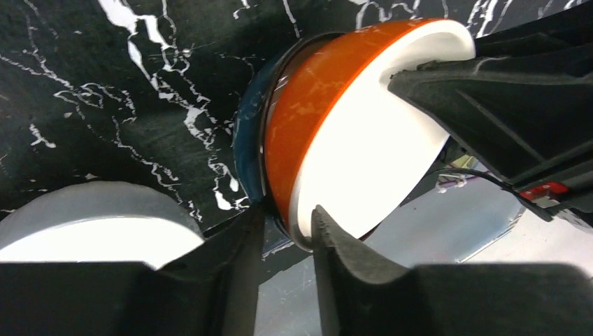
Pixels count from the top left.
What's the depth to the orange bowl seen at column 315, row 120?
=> About 11.0cm.
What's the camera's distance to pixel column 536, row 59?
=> About 11.5cm.
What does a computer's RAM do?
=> It temporarily holds the data and programs that the computer is currently using.
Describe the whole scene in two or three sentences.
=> Black gripper fingers are around an orange bowl with a white interior, which is tilted on its side against a dark blue one. They are above a black surface with white marble-like veins. Other whitish items are partly visible near the edges, and a second black gripper with a cable reaches in from the right.
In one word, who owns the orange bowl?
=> Unknown
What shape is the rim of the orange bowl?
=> Round, seen as an oval
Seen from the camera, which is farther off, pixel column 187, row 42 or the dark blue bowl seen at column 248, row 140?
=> Pixel column 187, row 42.
